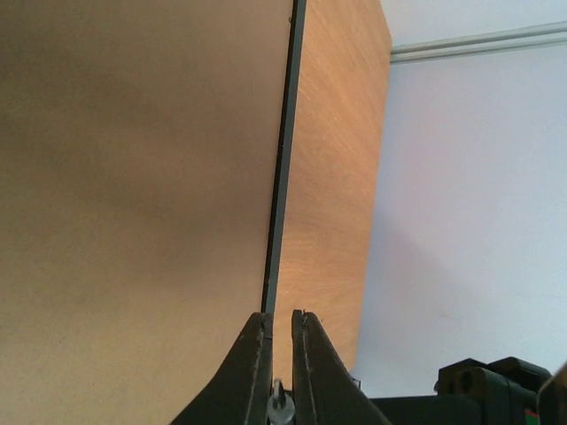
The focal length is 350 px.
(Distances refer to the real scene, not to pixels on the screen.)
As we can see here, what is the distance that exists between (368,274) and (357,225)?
15.4cm

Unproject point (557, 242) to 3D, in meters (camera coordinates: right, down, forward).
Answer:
(0.481, 0.056, 0.597)

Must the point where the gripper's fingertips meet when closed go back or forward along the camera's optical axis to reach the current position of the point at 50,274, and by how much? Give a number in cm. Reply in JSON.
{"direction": "forward", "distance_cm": 5.9}

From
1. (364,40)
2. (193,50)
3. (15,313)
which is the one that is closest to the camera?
(15,313)

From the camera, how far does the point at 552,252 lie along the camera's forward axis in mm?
597

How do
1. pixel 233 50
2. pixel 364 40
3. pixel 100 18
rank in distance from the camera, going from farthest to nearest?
pixel 364 40
pixel 233 50
pixel 100 18

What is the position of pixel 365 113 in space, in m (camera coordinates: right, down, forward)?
(0.153, -0.174, 0.625)

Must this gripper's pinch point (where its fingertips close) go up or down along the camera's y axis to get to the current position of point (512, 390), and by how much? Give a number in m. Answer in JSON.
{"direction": "down", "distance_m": 0.030}

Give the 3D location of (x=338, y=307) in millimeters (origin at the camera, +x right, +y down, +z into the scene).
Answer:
(96, 161, 569)

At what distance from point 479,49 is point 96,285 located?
2.684 feet

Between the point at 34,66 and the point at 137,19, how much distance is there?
6.4 cm

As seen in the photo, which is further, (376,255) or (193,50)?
(376,255)

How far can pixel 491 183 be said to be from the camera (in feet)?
2.17

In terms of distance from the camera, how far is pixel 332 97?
48.0cm

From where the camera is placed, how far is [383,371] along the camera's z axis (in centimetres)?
68.9

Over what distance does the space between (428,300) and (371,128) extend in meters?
0.35

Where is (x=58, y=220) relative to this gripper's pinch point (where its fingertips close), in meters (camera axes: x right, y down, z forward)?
(-0.101, -0.029, 0.061)

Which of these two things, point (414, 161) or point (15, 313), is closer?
point (15, 313)

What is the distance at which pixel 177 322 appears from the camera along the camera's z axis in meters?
0.23

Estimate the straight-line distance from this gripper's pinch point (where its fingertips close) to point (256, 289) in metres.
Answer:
0.22

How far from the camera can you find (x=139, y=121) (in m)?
0.19

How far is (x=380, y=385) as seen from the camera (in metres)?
0.69

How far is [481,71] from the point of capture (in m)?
0.70

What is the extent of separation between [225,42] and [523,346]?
2.218ft

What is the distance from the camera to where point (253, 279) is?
0.995 feet

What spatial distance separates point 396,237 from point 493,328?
9.24 inches

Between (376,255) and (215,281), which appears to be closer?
(215,281)
